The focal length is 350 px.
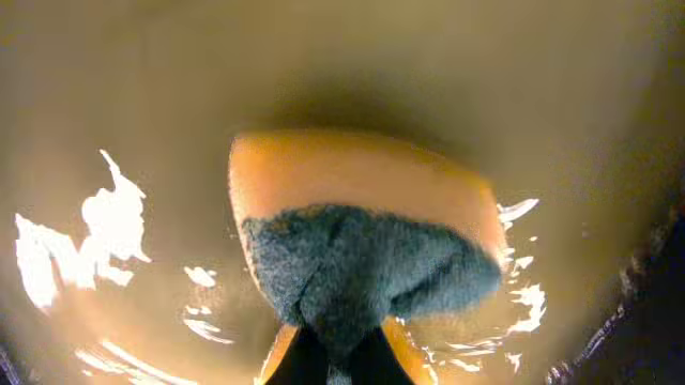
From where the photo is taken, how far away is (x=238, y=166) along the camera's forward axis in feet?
0.267

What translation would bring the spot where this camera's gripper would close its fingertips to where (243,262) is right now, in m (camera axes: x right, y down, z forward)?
(-0.027, -0.014, 0.002)

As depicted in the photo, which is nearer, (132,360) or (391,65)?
(391,65)

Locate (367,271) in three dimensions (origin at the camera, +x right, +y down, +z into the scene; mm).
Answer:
(5, 17, 77)

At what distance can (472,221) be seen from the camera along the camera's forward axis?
0.265 feet

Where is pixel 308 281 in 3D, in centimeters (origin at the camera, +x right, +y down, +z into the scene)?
(-0.8, 2.0, 7.8)

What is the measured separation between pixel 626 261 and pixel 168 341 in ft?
0.450

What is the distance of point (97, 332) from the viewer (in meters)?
0.113

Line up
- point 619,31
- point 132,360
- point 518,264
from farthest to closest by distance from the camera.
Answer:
point 132,360 > point 518,264 > point 619,31

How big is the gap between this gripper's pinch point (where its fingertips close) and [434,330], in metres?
0.029

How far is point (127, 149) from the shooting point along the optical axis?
82 mm

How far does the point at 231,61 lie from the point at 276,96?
1.1 centimetres

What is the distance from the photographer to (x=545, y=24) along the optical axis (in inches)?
2.62

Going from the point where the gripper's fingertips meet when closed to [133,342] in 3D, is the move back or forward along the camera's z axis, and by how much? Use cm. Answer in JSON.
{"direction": "forward", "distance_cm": 1.9}

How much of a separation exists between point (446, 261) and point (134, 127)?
7.9cm

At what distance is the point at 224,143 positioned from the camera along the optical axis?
0.081m

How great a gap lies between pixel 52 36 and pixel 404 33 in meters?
0.072

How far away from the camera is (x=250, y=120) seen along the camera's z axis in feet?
0.256

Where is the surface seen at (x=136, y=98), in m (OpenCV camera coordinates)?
(-0.046, -0.021, 0.077)

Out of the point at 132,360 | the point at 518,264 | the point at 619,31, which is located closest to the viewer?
the point at 619,31

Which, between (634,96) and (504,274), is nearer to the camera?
(634,96)

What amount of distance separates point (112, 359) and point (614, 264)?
0.159 m

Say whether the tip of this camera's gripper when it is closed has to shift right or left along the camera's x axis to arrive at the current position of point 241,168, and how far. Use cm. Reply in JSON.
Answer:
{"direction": "left", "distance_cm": 2.3}

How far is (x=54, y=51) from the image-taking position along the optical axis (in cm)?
7.2

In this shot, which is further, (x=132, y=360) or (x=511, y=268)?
(x=132, y=360)

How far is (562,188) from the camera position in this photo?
0.271 feet

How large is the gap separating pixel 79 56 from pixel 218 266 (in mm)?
60
